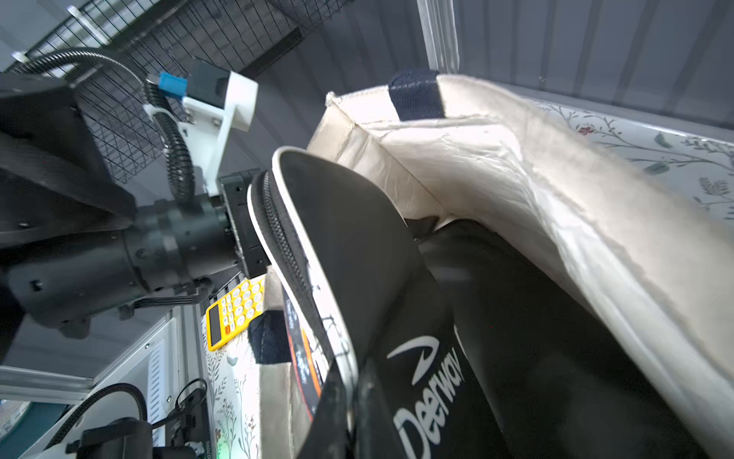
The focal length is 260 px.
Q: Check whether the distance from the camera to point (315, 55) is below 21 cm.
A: no
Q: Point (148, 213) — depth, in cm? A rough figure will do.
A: 16 cm
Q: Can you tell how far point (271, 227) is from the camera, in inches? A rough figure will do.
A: 4 in
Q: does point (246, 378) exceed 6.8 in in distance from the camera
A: yes
